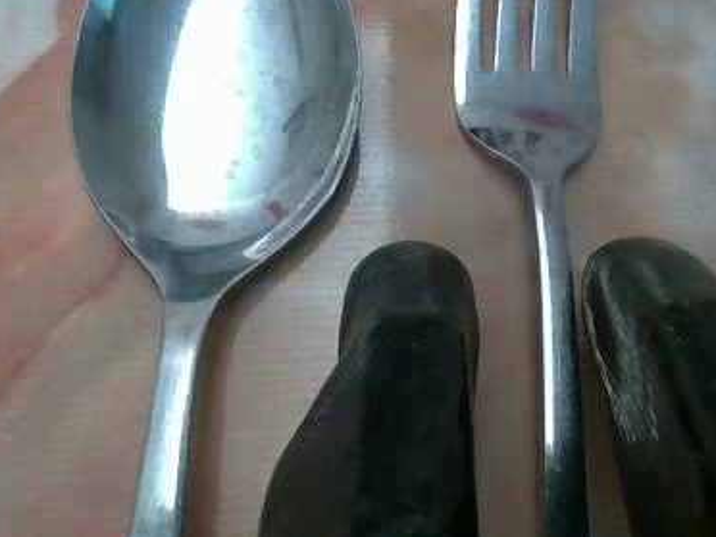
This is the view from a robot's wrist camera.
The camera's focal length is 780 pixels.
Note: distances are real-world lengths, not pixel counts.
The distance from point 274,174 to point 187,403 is 3.8cm.
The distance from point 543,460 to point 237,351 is 4.4cm.
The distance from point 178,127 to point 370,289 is 4.5cm.
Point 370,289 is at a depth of 10.0cm.
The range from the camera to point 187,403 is 10.4cm.
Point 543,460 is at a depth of 10.3cm.
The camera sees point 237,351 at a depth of 10.9cm.
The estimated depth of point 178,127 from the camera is 12.3cm.
